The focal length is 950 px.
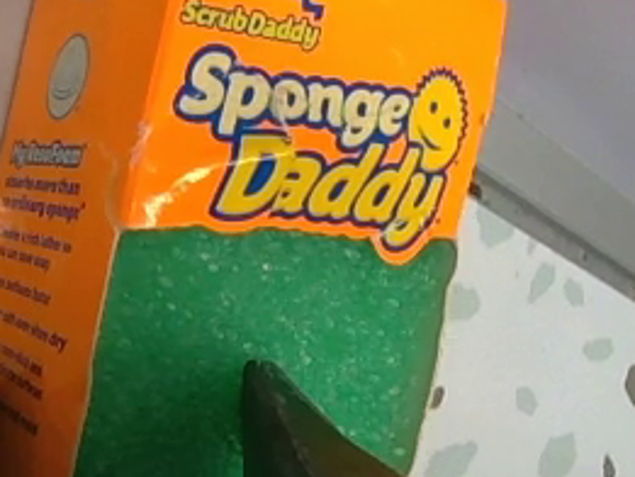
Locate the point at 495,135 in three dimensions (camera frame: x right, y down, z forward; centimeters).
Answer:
(4.5, -2.7, 25.5)

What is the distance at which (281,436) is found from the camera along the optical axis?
0.364 feet

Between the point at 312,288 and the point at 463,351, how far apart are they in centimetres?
12.1

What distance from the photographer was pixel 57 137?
137mm

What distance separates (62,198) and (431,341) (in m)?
0.07

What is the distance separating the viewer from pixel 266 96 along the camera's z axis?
0.436 ft

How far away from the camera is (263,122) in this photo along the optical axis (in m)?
0.13

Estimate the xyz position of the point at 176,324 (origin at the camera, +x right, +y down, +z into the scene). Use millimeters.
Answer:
(-20, 12, 130)

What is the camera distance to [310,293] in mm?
144

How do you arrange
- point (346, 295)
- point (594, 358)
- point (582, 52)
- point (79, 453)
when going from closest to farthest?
point (79, 453) < point (346, 295) < point (582, 52) < point (594, 358)

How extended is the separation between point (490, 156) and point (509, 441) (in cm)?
8.0

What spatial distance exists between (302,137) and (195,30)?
2.4 centimetres

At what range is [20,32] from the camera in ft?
0.52

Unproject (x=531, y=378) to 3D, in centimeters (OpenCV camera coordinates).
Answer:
(5.9, 3.9, 28.0)

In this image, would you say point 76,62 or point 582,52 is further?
point 582,52

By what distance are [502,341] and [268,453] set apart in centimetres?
16.5

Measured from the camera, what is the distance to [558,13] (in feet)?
0.68

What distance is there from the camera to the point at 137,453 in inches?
5.03

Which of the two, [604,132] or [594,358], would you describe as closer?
[604,132]

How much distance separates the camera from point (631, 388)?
0.32 metres

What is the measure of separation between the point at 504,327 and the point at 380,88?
0.14 meters

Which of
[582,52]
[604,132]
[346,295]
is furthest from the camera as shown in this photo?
[604,132]

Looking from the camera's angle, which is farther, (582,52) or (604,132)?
(604,132)
